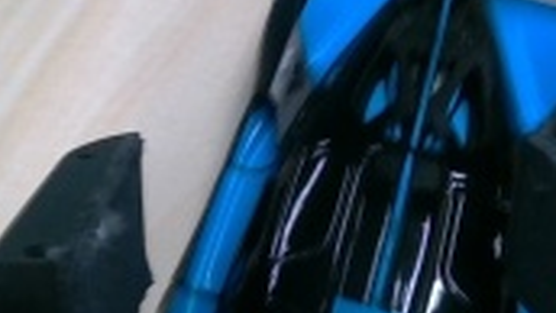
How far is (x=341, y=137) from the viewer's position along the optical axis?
107 mm

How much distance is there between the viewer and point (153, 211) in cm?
15.5

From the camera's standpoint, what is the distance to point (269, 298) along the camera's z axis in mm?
97

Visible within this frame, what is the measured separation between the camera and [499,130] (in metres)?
0.110

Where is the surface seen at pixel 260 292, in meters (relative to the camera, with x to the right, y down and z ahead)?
(-0.002, 0.019, 0.098)

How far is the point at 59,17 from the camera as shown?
0.183m

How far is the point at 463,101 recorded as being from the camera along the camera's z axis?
0.361 feet

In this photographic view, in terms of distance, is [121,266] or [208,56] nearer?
[121,266]

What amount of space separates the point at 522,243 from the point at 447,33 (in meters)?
0.040

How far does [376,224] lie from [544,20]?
0.172 feet

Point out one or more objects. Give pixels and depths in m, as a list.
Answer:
- blue toy car (376, 285): 0.095 m

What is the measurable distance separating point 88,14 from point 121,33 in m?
0.012

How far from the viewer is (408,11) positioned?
0.120 metres

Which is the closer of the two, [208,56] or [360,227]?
[360,227]

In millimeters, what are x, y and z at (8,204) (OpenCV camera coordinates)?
(-61, 11, 158)

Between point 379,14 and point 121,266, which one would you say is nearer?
point 121,266

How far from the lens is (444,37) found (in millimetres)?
116
